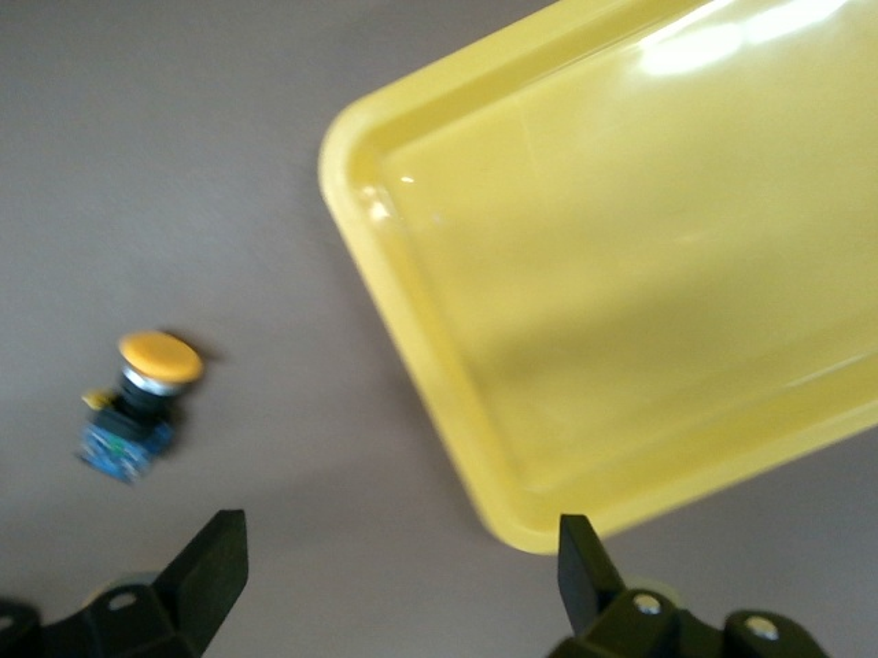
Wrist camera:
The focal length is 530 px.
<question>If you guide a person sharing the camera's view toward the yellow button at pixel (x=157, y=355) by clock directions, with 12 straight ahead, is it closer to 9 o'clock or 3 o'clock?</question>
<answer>9 o'clock</answer>
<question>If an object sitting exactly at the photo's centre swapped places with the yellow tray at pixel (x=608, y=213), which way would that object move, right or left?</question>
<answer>right</answer>
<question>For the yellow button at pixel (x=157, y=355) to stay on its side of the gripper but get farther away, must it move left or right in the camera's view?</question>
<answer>left</answer>
